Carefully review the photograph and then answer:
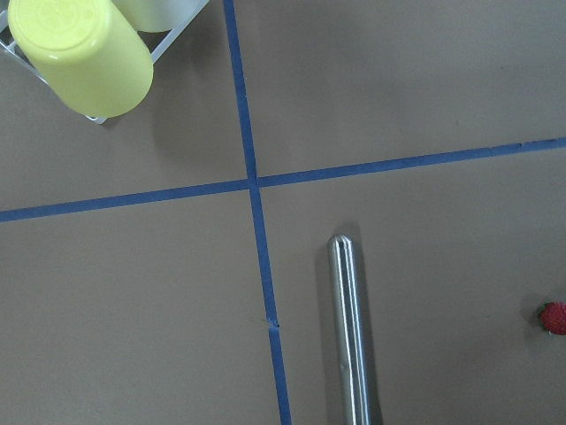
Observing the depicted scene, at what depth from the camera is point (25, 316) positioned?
378mm

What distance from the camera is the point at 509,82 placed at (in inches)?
15.87

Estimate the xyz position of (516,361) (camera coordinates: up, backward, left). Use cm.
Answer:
(-14.2, -39.5, -22.5)

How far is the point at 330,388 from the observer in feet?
1.272

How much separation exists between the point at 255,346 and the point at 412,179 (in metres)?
0.219

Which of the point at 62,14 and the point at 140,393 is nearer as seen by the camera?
the point at 62,14

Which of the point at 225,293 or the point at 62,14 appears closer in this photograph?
the point at 62,14

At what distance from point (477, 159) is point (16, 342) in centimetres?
46.7

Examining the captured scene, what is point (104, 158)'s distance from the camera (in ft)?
1.264

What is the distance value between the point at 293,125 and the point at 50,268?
0.862 ft

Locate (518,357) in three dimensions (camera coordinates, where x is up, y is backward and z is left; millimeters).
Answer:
(-137, -396, -227)

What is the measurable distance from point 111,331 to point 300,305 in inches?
6.95

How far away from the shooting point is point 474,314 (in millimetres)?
395

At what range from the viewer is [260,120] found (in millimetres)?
392

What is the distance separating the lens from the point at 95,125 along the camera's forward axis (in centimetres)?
38.6

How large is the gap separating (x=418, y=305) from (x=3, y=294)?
38.9 cm

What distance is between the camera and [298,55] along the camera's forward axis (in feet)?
1.297

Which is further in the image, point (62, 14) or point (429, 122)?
point (429, 122)

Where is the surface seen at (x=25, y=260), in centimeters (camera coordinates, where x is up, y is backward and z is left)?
(-4.2, -38.0, 23.9)

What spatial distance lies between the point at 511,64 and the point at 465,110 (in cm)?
6.6

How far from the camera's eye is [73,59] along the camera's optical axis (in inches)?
9.29
